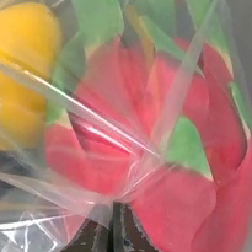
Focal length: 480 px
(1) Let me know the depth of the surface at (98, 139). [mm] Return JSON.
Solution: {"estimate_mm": 170}
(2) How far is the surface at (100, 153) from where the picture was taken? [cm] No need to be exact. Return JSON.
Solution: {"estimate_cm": 17}
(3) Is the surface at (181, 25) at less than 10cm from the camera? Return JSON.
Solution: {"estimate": false}
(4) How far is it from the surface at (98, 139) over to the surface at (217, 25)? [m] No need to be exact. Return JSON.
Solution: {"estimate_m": 0.11}
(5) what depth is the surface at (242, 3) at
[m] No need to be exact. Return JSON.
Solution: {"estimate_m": 0.26}
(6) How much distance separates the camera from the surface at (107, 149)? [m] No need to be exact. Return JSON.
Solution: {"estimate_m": 0.17}
